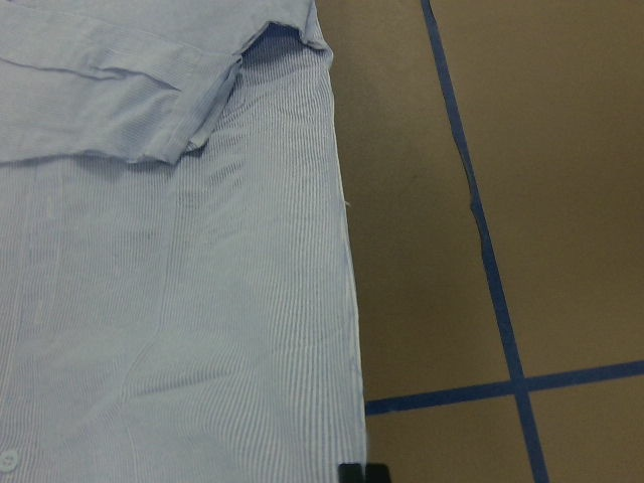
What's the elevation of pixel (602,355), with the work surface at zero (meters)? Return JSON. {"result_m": 0.000}
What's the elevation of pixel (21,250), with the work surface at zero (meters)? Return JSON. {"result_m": 0.035}
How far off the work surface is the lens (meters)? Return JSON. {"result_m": 0.360}
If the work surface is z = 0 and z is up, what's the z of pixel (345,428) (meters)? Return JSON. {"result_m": 0.127}
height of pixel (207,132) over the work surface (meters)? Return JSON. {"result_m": 0.042}
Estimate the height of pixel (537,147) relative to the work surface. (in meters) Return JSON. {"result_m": 0.000}
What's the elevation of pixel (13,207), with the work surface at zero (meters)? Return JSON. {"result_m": 0.033}
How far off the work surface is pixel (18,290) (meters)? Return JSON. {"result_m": 0.035}
